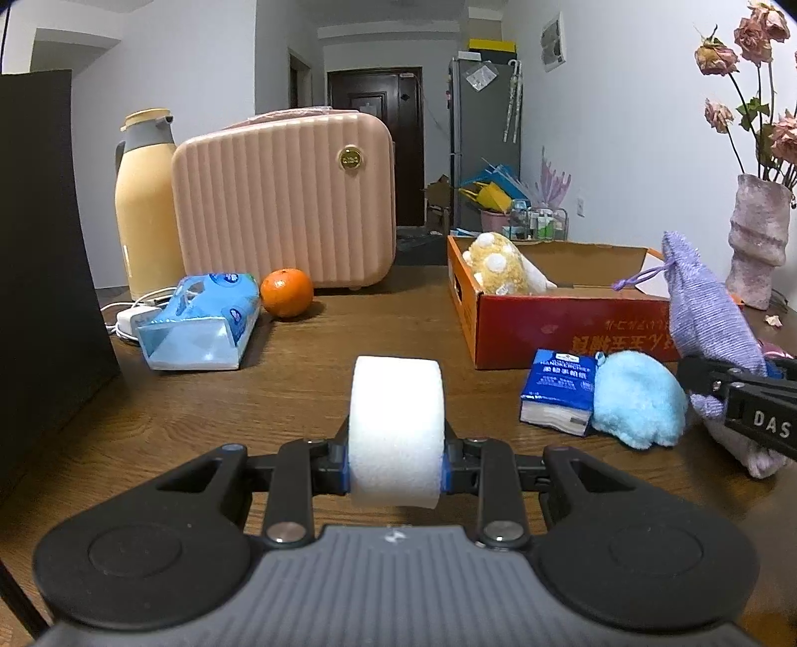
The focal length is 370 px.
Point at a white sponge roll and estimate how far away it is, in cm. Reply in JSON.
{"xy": [397, 412], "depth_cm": 11.3}
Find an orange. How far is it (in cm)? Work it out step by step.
Pixel: (286, 290)
Edges: (281, 270), (293, 317)
Size in pixels = sqrt((293 - 281)^2 + (317 - 270)^2) = 49 px
True size: about 5.7 cm
Distance = focal length * true size / size in pixels = 370 * 5.7 / 49 = 43.0 cm
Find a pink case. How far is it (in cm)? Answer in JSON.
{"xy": [267, 196], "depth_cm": 42.7}
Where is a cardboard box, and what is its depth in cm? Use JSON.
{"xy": [582, 317], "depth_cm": 29.0}
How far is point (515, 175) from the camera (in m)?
2.720
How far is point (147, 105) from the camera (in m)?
2.061
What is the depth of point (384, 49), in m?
3.621
